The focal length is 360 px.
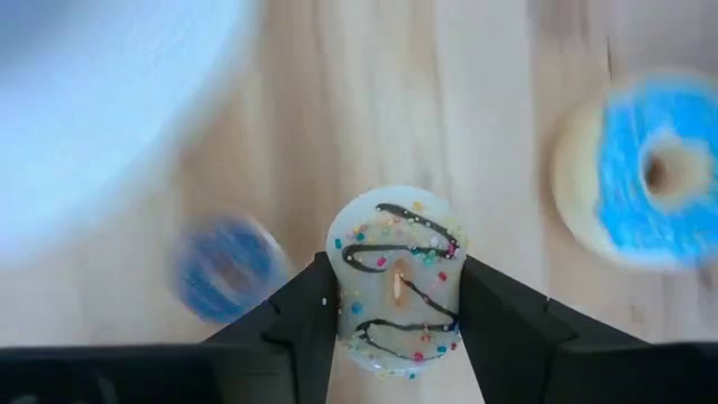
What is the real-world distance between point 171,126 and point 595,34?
0.679 feet

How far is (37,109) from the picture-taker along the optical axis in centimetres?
17.2

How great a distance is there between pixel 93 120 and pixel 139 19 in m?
0.05

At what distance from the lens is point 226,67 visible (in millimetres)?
171

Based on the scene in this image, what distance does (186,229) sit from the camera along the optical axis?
0.18 metres

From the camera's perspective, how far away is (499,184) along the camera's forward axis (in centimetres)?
17.6

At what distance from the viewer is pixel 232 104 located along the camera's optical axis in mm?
174

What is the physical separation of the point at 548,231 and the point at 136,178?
0.20 m

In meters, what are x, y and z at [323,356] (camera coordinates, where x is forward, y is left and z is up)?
(0.082, 0.008, -0.034)

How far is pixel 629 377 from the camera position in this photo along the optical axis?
44 mm

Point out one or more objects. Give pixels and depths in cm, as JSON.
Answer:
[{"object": "tiny white-iced donut", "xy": [395, 279], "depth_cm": 9.6}]

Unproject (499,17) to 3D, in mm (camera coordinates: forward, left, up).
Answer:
(173, -66, 89)

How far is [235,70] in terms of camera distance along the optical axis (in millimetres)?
172

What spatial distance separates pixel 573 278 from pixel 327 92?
0.493 ft

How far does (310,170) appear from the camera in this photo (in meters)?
0.18
